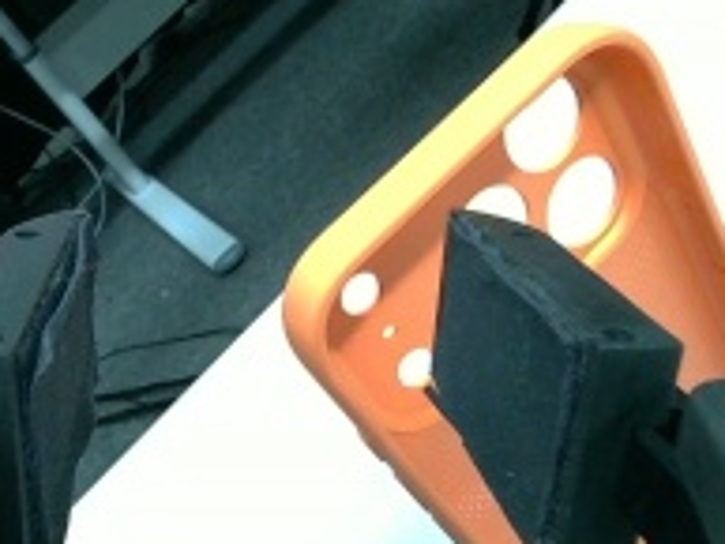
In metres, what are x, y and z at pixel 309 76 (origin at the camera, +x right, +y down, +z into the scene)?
(-0.112, -0.393, 1.651)

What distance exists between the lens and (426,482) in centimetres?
15.3

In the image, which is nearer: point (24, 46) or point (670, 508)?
point (670, 508)

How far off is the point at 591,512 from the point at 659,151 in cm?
8.6

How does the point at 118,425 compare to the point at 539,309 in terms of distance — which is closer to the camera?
the point at 539,309

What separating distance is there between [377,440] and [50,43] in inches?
58.21

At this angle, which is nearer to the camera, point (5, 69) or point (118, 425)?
point (118, 425)

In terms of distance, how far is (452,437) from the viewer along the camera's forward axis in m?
0.16

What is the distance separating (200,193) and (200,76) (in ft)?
1.37

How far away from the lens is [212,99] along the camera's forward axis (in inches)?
69.32

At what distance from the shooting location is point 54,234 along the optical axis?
0.10 meters

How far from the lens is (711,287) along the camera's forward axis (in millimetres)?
175

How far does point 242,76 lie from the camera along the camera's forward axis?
5.803ft

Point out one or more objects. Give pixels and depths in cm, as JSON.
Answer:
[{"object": "case", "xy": [625, 204], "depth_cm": 16.3}]

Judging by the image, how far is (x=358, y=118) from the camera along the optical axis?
150.1 centimetres

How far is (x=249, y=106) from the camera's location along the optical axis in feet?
5.49

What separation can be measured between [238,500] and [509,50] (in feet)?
4.14

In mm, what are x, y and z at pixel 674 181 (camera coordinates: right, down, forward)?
(55, -16, 159)
